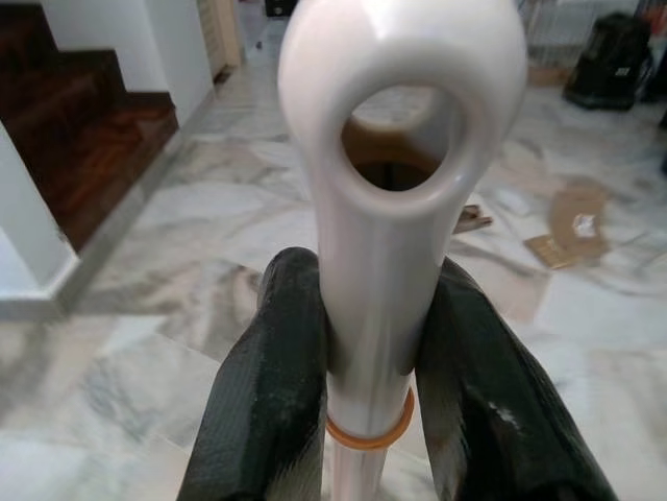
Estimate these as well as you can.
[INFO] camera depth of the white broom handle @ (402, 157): 2.6 inches
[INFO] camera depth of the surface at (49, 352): 39.4 inches
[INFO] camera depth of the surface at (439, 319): 3.1 inches
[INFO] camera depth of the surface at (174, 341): 40.1 inches
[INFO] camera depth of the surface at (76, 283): 44.0 inches
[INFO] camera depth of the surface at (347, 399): 3.6 inches
